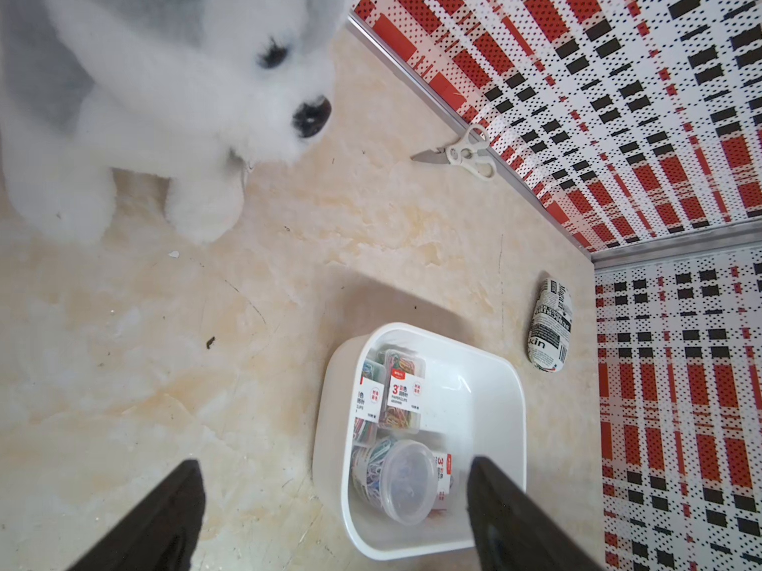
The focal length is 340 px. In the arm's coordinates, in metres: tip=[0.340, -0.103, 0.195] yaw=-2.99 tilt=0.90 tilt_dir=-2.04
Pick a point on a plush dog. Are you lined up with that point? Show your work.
Plush dog: at (161, 120)
Going straight down, the gripper lands at: (183, 410)
Offset right in the image: about -0.049 m
Offset up in the image: about 0.113 m
Image right, in the arm's axes = (cos(yaw), sin(yaw)) = (cos(-2.99), sin(-2.99)) = (-0.989, -0.151)
Image up, in the arm's axes = (-sin(yaw), cos(yaw)) = (0.151, -0.989)
Move = offset right * image right + offset up * image up = -0.049 * (-0.989, -0.151) + 0.113 * (0.151, -0.989) = (0.066, -0.104) m
Target = tip + move = (0.340, -0.103) + (0.066, -0.104) = (0.406, -0.207) m
Distance to move = sqrt(0.066^2 + (-0.104)^2) = 0.123 m
Lined up (within 0.02 m)? 0.123 >= 0.02, so no
